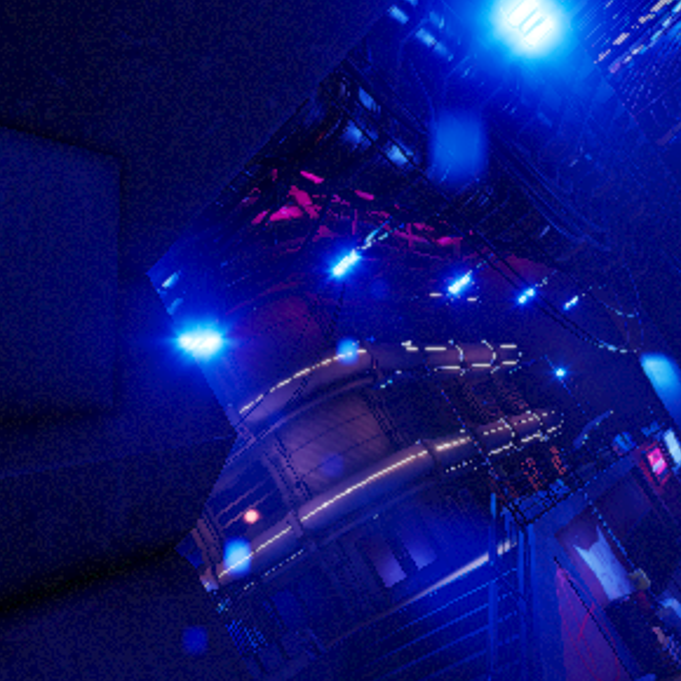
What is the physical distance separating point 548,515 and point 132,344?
17.3 metres

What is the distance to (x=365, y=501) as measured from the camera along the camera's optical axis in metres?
26.6

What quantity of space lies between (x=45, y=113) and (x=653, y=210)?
92.8 feet

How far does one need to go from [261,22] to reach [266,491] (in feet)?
90.2

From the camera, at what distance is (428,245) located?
120ft

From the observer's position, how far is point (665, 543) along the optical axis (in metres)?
24.7

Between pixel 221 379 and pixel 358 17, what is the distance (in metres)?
27.2

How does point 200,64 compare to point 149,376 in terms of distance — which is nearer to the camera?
point 200,64

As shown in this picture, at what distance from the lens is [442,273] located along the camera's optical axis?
39.7 meters

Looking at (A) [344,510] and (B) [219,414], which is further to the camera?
(A) [344,510]

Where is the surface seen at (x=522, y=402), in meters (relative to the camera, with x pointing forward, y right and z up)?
(45.96, 10.86, -4.05)

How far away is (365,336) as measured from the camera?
34.2m

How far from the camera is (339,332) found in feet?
103

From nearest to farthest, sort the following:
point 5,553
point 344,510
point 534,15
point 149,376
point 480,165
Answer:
point 5,553 < point 149,376 < point 534,15 < point 480,165 < point 344,510

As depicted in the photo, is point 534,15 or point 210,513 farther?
point 210,513

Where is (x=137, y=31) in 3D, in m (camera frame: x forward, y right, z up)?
(2.46, -0.64, 0.94)

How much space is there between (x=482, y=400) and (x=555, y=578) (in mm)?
24339

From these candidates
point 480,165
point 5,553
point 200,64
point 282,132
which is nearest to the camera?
point 5,553

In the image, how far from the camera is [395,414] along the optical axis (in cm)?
3149

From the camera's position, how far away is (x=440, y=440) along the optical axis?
99.8ft

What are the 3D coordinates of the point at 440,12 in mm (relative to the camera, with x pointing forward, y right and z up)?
(10834, 1288, 4278)

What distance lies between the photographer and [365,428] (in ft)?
94.6

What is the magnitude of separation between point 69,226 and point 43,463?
850mm
